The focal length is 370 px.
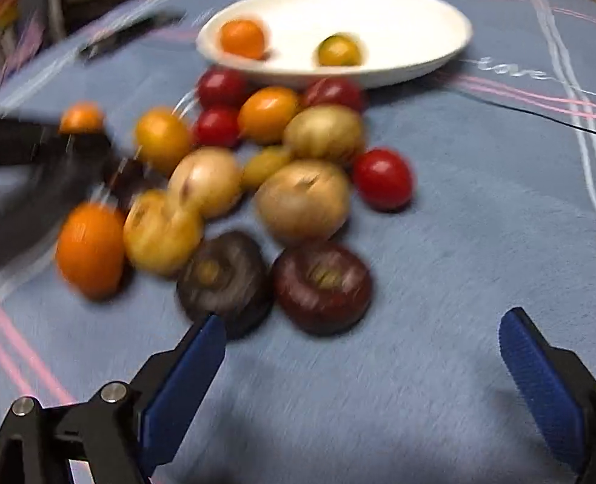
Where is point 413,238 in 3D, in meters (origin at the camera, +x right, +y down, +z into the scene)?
(0.056, -0.002, 0.175)

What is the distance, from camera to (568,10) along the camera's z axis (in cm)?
37.5

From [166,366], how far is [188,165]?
12.2 cm

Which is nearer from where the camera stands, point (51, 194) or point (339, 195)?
point (339, 195)

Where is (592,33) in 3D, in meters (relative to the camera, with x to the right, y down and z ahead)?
(0.384, -0.279, 0.322)

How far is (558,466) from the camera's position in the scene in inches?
3.82

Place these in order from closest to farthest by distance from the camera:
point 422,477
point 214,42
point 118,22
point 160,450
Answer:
point 160,450, point 422,477, point 214,42, point 118,22

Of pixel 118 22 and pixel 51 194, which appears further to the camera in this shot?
pixel 118 22

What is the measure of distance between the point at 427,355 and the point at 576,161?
174 millimetres

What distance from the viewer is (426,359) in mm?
138

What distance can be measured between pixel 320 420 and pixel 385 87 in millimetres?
237

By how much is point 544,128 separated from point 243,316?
23.6 cm

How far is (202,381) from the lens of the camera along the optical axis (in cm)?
10.1

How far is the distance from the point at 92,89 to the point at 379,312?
366mm

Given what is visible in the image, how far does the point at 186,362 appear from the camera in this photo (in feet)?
0.304

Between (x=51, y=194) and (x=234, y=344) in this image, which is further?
(x=51, y=194)

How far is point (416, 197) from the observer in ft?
0.628

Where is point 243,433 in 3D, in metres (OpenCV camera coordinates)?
(-0.023, 0.072, 0.127)

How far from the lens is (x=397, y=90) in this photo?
260mm

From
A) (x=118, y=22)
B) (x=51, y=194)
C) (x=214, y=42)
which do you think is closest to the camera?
(x=51, y=194)

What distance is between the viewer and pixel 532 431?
109 millimetres

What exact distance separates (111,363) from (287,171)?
12.4 centimetres

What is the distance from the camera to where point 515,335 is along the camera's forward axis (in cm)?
9.3
